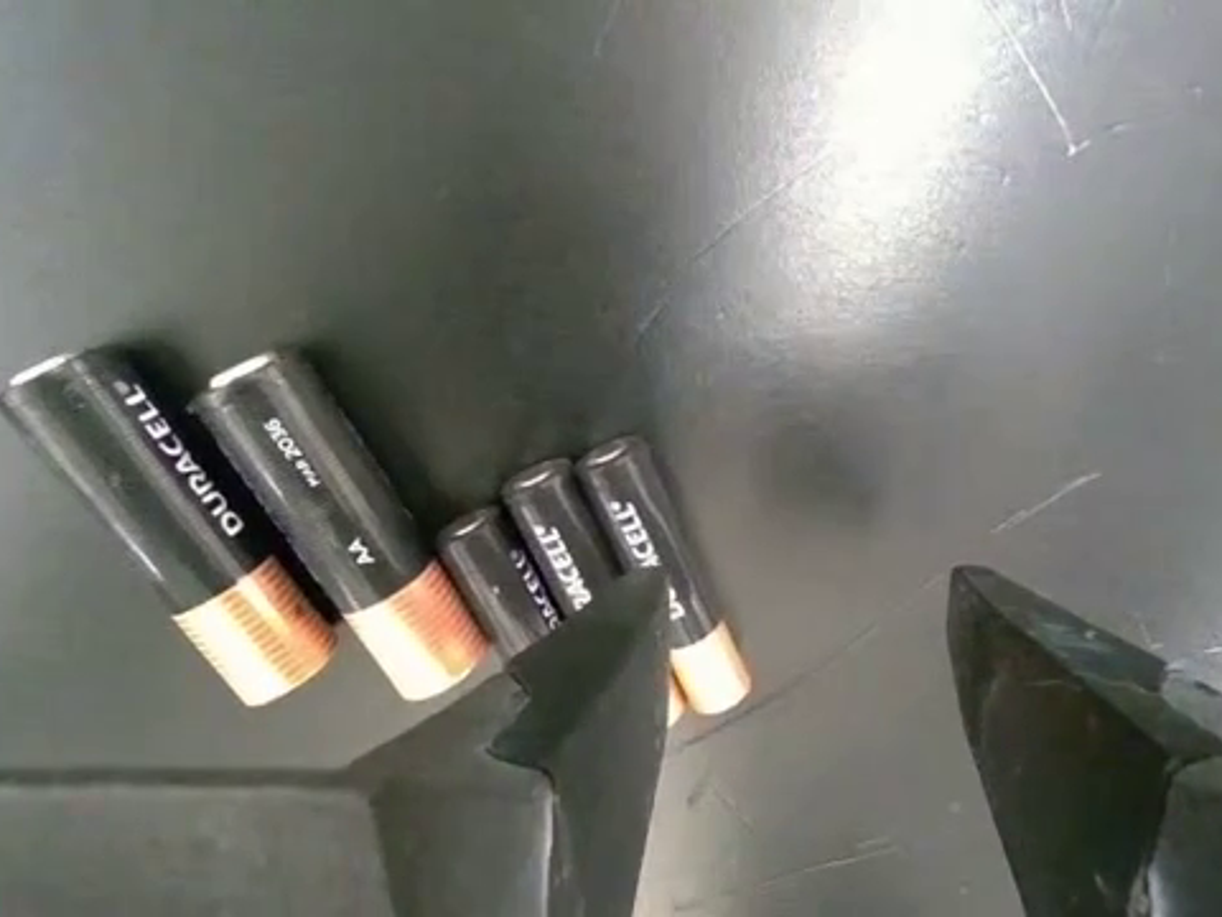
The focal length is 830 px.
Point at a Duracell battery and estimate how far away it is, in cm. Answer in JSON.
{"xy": [90, 419], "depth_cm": 9.9}
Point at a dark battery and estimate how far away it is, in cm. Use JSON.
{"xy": [622, 480], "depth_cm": 11.6}
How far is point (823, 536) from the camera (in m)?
0.131
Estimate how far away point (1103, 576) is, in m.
0.141
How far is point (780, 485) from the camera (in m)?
0.127
